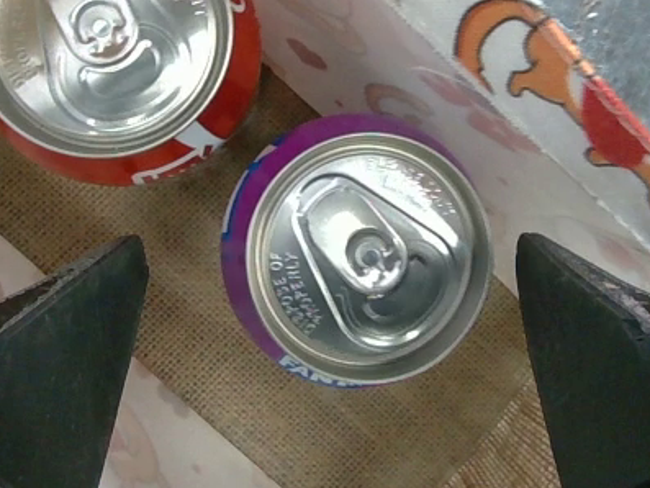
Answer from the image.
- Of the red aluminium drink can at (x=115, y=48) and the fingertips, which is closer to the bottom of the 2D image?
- The fingertips are nearer the bottom of the 2D image than the red aluminium drink can at (x=115, y=48).
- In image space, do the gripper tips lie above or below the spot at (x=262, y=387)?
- In the photo, the gripper tips are above the spot at (x=262, y=387).
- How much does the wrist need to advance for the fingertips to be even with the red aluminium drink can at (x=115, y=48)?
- About 2.2 cm.
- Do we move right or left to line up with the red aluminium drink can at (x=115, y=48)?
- Left for the red aluminium drink can at (x=115, y=48).
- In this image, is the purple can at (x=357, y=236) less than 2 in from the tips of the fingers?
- yes
